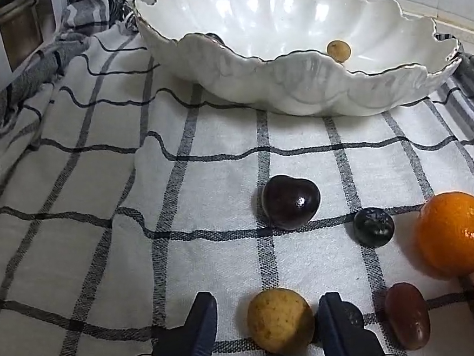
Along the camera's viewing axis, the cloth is 6 inches out.
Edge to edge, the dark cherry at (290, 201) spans 1 inch.
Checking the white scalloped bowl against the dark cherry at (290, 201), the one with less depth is the dark cherry.
